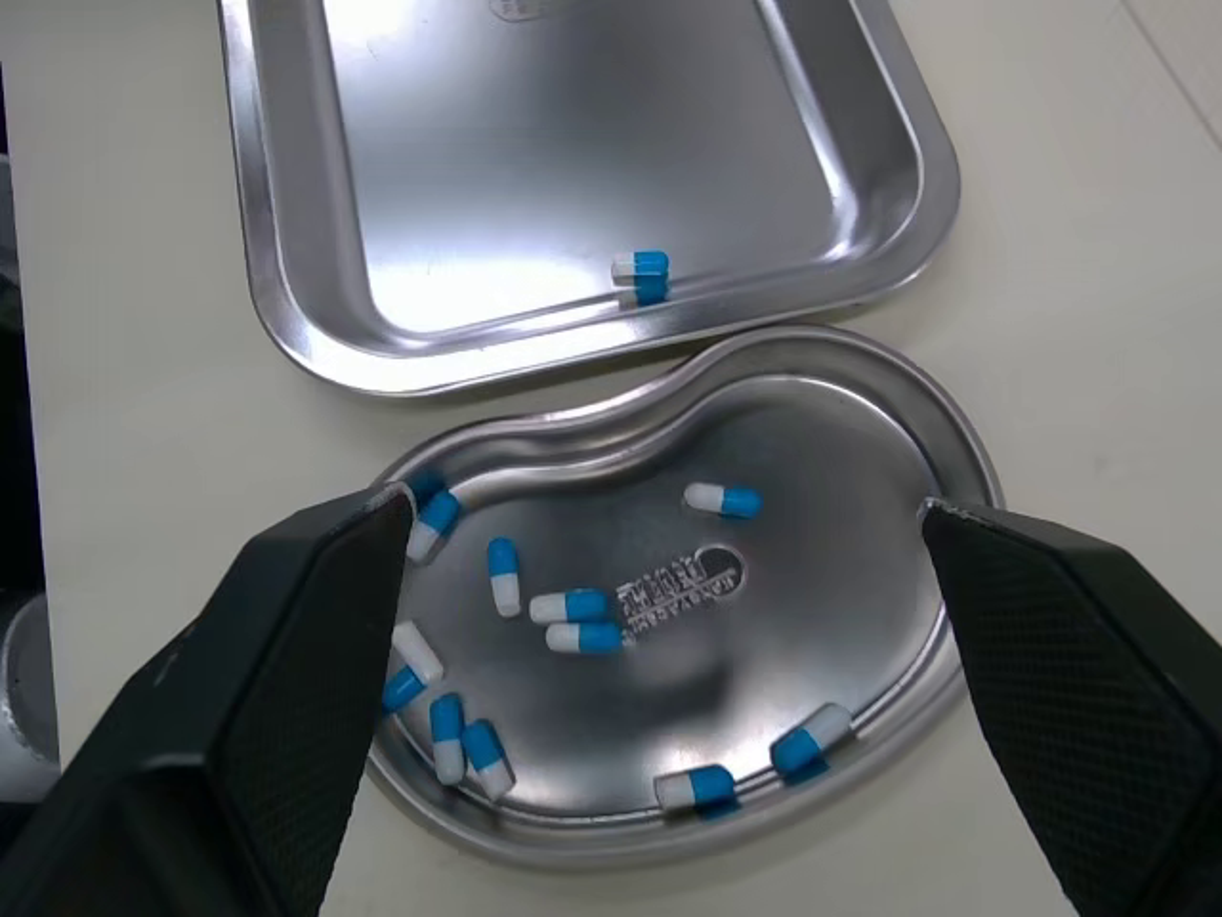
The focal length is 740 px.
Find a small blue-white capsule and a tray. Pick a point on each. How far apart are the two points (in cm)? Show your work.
Small blue-white capsule: at (482, 744), depth: about 18.8 cm
Tray: at (451, 161), depth: about 24.8 cm
Gap across the image: about 17.4 cm
Depth gap = 24.8 - 18.8 = 6.0 cm
Straight-line distance = sqrt(gap across the image^2 + depth gap^2) = sqrt(17.4^2 + 6.0^2) = 18.4 cm
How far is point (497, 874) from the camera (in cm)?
18.8
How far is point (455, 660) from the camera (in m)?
0.199
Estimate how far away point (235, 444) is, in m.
0.220
